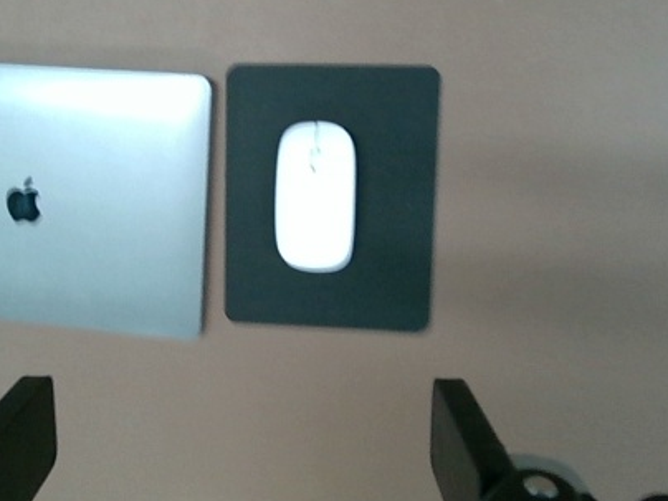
1. How far do the fingertips need to slide left or right to match up with the silver laptop?
left 19.6 centimetres
2. Lateral offset, tool tip to the white mouse?
right 3.5 centimetres
3. Need the vertical delta between the gripper's pointing axis and the white mouse in end-effector coordinates.
up 4.8 centimetres
4. Teleop check — nudging the hand 30 centimetres forward, would it still be short of the silver laptop? Return a boolean.
true
5. From where this photo was taken, how far away is the white mouse?
48.8 centimetres
